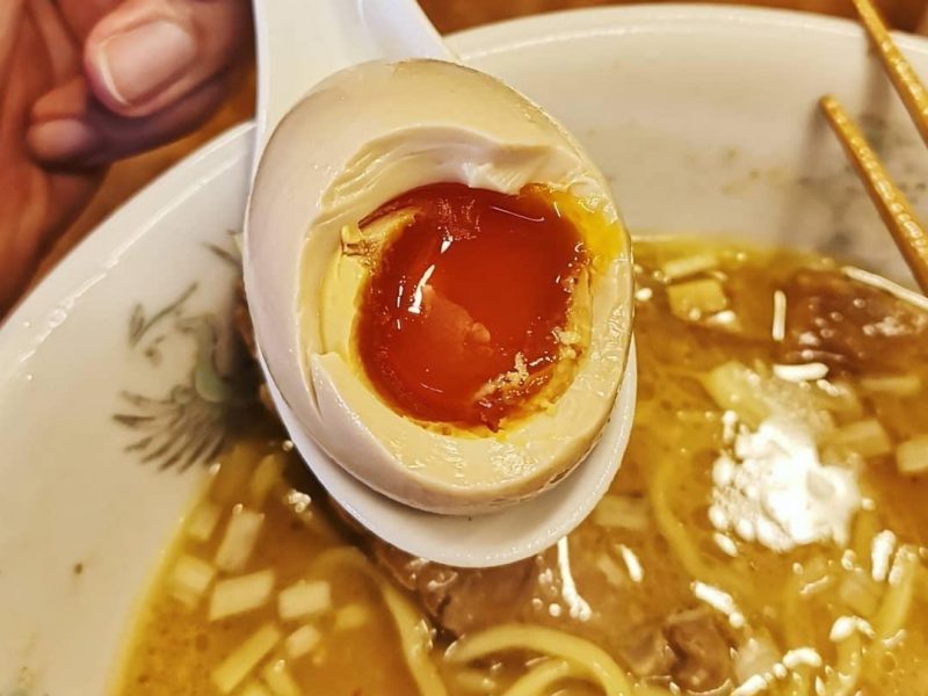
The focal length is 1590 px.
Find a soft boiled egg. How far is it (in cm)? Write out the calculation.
Pixel: (440, 283)
Edge pixels: (360, 67), (516, 499)
Size in pixels = sqrt((516 - 360)^2 + (499 - 67)^2) = 459 px
Physical size ≈ 5.4 cm
Depth = focal length * physical size / size in pixels = 1590 * 5.4 / 459 = 18.7 cm
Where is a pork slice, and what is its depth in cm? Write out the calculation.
Pixel: (459, 588)
Edge pixels: (374, 556), (524, 606)
Size in pixels = sqrt((524 - 374)^2 + (606 - 556)^2) = 158 px
Physical size ≈ 2.1 cm
Depth = focal length * physical size / size in pixels = 1590 * 2.1 / 158 = 21.1 cm
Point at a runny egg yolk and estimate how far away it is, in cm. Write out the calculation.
Pixel: (470, 302)
Edge pixels: (417, 418), (523, 188)
Size in pixels = sqrt((523 - 417)^2 + (418 - 188)^2) = 253 px
Physical size ≈ 3.0 cm
Depth = focal length * physical size / size in pixels = 1590 * 3.0 / 253 = 18.9 cm
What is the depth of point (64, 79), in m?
0.207
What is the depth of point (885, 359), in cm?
23.2
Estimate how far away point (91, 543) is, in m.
0.207
